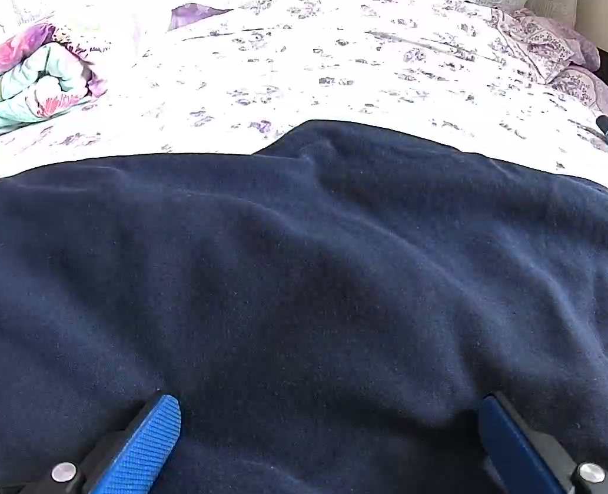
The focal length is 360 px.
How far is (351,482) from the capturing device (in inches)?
3.42

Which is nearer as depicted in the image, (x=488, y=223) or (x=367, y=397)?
(x=367, y=397)

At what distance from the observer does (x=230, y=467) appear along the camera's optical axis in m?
0.089

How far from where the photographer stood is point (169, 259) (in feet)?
0.409

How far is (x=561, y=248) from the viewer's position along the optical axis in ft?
0.463

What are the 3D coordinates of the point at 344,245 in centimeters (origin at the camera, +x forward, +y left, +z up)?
(13.1, -1.5, 0.1)

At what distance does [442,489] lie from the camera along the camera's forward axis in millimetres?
84

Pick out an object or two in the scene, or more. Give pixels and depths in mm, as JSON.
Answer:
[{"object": "bed", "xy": [391, 57], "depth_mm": 536}]

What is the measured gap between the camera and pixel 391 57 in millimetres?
538

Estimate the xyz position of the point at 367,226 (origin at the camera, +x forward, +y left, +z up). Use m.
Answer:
(0.143, -0.025, 0.008)

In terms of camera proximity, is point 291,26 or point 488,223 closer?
point 488,223

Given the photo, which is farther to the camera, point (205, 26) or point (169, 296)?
point (205, 26)

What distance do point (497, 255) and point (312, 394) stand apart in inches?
3.73

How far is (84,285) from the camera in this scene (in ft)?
0.376

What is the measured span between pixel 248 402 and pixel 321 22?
2.164 feet

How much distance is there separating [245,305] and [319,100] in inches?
10.61

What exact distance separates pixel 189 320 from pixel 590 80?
956 millimetres

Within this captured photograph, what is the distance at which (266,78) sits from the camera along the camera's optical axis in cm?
39.0
